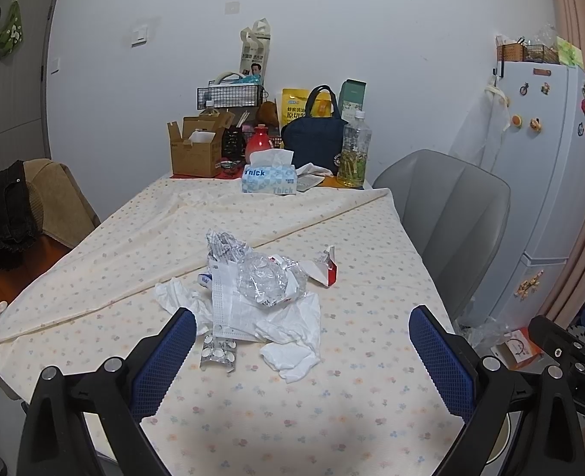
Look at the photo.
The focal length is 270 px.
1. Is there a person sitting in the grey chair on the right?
No, the grey chair is empty.
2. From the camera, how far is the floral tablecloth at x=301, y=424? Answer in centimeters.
20.3
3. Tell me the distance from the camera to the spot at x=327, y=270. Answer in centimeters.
38.3
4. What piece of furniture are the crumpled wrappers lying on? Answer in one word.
Table
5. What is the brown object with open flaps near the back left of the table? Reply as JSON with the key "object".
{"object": "cardboard box"}
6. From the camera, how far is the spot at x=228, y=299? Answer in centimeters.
27.6
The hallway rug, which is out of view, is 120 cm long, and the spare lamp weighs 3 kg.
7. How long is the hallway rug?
120 cm
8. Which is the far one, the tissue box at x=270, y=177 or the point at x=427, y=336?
tissue box at x=270, y=177
